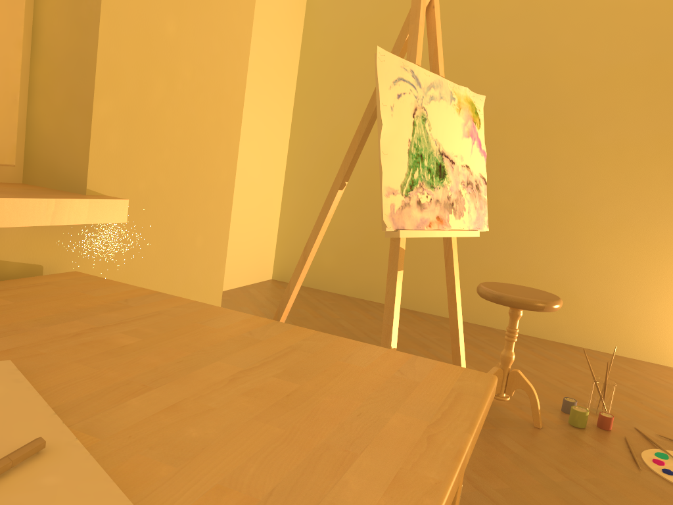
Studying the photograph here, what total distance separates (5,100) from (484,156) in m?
2.53

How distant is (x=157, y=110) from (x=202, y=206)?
0.83ft

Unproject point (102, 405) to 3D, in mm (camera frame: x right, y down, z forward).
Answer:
(-192, 126, 479)

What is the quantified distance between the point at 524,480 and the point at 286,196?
3148 millimetres

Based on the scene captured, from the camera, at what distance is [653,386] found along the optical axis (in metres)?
3.27

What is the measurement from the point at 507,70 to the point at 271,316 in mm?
2302

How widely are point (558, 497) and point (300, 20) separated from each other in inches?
148

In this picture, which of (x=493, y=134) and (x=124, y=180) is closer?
(x=124, y=180)

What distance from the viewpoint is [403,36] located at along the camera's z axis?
273 cm

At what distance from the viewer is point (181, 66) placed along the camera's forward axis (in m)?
1.14

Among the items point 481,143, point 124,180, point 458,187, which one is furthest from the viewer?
point 481,143

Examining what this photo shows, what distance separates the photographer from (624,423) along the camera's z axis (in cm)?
264

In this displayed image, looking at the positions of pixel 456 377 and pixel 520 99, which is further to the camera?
pixel 520 99

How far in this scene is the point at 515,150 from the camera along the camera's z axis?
4003 mm

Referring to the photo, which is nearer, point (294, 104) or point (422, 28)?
point (422, 28)

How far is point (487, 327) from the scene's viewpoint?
4.13 m

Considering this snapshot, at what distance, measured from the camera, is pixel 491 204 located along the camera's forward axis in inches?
161

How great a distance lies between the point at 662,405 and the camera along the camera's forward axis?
2.96m

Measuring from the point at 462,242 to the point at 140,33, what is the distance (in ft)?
11.2

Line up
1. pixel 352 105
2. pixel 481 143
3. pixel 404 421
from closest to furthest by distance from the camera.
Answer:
pixel 404 421
pixel 481 143
pixel 352 105

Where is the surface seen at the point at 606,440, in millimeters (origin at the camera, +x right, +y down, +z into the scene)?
(1116, 776, 2411)

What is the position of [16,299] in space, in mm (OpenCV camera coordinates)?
(-407, 60, 740)

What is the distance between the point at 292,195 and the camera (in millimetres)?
4660
